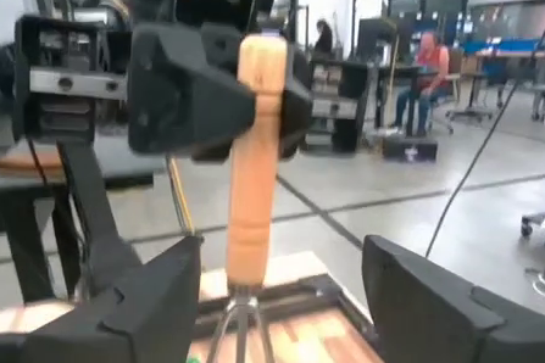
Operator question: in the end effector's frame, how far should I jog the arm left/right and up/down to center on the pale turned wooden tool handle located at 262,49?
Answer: 5 millimeters left; 52 millimeters up
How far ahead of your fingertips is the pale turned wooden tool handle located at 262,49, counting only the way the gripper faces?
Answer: 52 millimeters
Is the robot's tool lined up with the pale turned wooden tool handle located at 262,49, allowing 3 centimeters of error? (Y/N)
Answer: N
